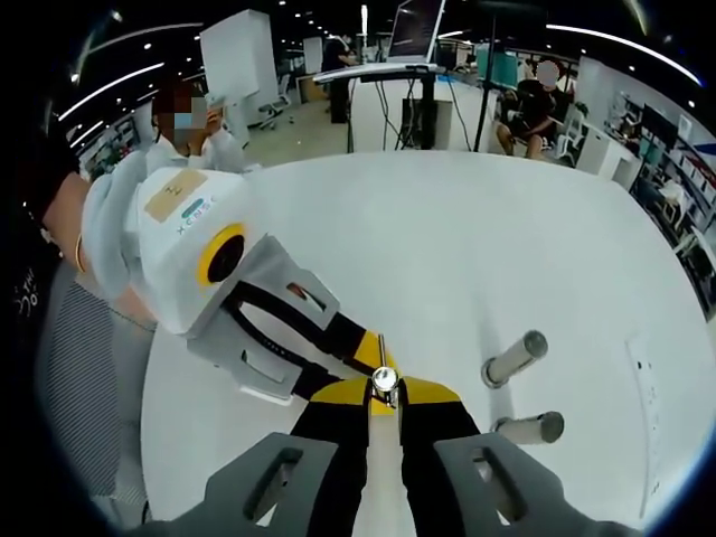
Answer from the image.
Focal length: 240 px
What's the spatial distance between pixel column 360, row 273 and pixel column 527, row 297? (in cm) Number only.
17.4
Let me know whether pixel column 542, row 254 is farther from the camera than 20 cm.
yes
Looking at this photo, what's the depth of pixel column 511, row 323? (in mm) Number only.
189
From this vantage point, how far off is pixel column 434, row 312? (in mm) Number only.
202
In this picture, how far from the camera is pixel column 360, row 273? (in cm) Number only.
23.2
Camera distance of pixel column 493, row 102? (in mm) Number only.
1359
